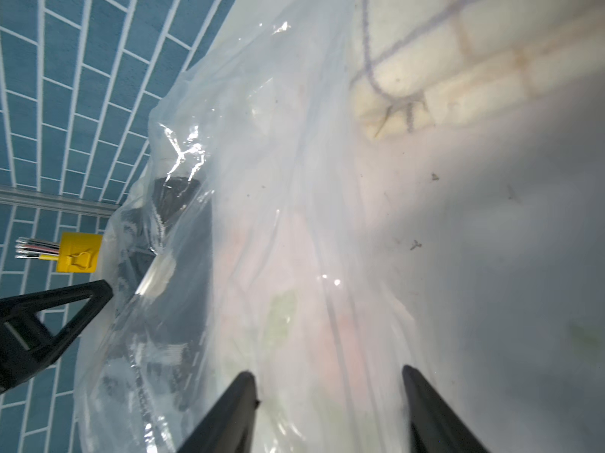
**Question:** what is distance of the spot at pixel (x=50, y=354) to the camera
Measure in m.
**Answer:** 0.231

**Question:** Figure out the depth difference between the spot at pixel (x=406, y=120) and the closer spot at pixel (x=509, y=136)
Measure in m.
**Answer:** 0.029

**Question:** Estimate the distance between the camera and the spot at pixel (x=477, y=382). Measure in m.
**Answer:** 0.097

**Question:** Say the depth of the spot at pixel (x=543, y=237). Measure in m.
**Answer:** 0.088

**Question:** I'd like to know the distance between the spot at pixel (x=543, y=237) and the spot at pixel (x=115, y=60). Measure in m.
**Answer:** 0.574

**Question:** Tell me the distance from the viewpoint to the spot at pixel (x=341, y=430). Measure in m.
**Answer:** 0.141

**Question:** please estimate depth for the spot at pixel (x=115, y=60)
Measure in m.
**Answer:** 0.436

